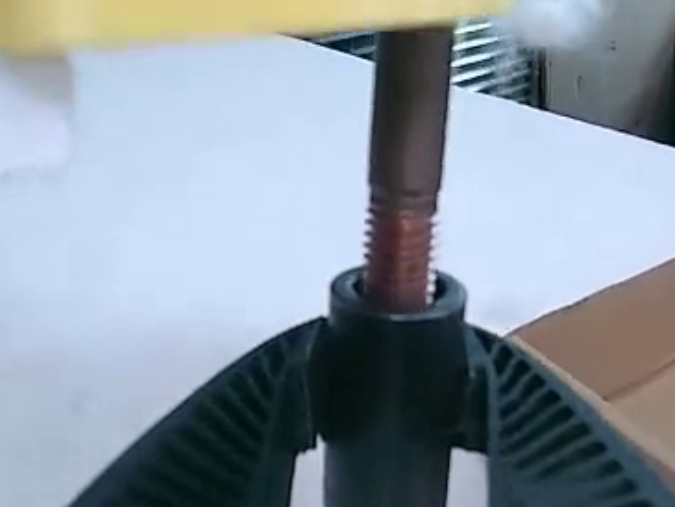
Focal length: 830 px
The point at <539, 498> — depth? (in inches)
3.6 inches.
how far the point at <372, 376> from the point at <581, 126>
(in inches)
14.8 inches.
Please compare the point at <581, 126> and the point at <91, 358> and say which is nearer to the camera.
The point at <91, 358>.
